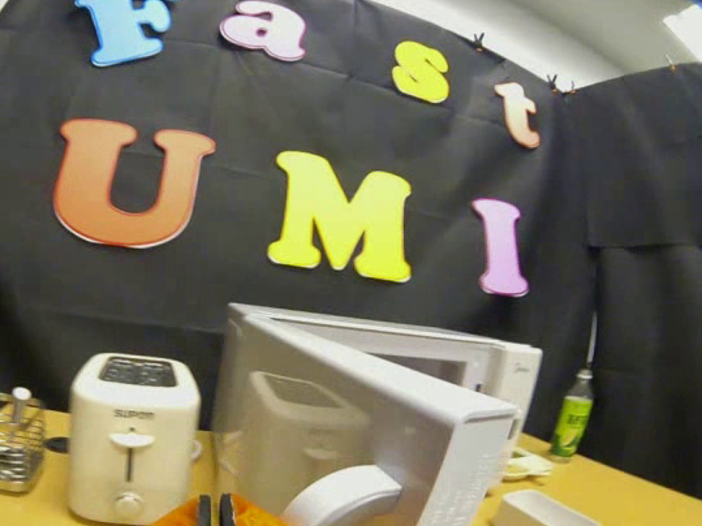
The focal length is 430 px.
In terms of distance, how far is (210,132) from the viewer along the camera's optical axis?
801 millimetres

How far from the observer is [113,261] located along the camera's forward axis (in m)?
0.66

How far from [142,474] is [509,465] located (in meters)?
0.60

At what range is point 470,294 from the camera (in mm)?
1010

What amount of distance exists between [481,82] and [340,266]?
34.06 inches

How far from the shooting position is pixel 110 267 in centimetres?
65.6

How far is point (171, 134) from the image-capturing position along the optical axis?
754mm

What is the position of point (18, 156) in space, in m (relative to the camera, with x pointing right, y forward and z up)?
(-0.590, 0.578, 0.261)

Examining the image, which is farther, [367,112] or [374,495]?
[367,112]

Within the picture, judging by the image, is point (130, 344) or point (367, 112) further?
point (367, 112)

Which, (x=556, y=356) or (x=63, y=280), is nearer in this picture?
(x=63, y=280)

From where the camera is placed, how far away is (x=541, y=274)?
113.1cm

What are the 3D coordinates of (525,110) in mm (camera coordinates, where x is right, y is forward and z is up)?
(626, 1246, 589)

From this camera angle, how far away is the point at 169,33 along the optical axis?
0.78 metres

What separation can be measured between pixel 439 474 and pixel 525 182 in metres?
1.21

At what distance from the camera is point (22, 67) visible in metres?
0.59

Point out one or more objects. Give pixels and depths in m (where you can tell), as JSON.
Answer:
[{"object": "white toaster", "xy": [132, 439], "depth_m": 0.280}, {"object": "curved white handle", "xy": [339, 499]}]

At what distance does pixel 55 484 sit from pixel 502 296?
1054mm
